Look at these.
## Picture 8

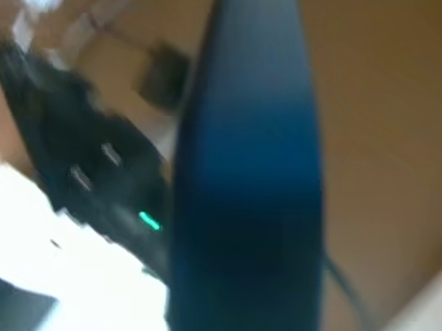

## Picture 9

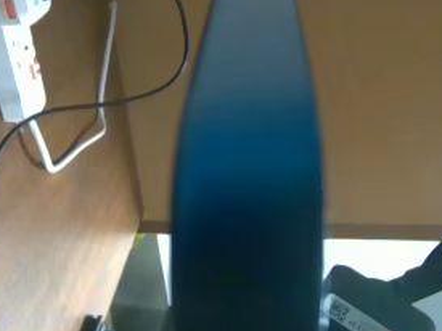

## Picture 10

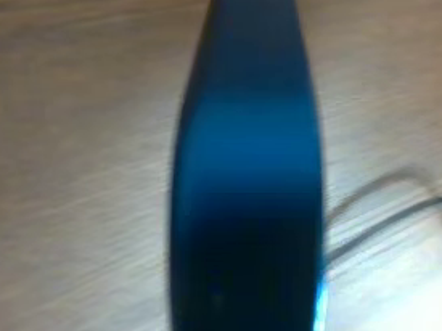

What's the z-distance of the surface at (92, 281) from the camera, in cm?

20.5 cm.

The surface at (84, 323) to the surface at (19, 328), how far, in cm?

2.5 cm.

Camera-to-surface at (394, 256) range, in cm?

33.8 cm.

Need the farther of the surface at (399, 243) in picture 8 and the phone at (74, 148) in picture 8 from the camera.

The surface at (399, 243) in picture 8.

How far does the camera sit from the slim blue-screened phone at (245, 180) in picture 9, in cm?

5.9 cm.

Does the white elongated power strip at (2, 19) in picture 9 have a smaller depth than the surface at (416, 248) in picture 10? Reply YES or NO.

NO.

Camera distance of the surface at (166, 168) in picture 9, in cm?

104.2 cm.

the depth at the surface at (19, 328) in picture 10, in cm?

19.4 cm.

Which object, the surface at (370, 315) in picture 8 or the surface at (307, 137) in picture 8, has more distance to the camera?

The surface at (370, 315) in picture 8.

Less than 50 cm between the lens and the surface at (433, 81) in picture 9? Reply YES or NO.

NO.

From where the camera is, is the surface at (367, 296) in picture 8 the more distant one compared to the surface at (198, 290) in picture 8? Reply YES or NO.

YES.

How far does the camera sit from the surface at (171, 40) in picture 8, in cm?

94.1 cm.

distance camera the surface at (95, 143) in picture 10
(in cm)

18.7 cm.

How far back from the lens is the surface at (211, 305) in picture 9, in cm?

6.1 cm.

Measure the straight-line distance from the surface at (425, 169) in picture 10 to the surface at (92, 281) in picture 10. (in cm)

22.1 cm.

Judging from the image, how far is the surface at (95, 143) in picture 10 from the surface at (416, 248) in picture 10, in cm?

25.3 cm.

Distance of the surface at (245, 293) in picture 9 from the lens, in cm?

6.1 cm.

